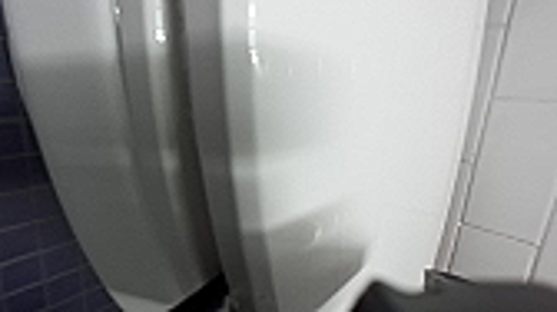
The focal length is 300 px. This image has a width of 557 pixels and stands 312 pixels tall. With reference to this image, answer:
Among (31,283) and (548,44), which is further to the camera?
(31,283)

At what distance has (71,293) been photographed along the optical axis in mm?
509

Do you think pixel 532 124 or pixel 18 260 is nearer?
pixel 532 124

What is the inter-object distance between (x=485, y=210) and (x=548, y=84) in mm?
161

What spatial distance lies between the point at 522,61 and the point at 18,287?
2.460 feet

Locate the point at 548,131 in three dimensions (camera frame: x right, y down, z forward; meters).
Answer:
(0.311, -0.038, 0.335)

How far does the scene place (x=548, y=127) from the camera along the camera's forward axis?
0.335 metres

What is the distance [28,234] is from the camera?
444mm

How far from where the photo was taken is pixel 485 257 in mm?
384

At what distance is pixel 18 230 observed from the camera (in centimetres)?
43.4

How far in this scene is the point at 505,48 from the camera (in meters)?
0.353

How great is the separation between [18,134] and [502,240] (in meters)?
0.660

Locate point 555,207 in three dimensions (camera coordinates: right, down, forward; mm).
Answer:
(322, 49, 338)

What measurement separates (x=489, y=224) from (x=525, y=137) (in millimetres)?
114

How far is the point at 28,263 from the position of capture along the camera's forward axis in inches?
17.78

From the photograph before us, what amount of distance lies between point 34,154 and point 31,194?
6.0cm

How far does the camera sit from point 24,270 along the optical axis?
0.449 metres

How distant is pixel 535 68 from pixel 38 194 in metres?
0.679

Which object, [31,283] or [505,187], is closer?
[505,187]

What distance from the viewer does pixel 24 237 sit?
0.441 meters

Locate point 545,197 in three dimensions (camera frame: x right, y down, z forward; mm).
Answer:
(314, 38, 342)
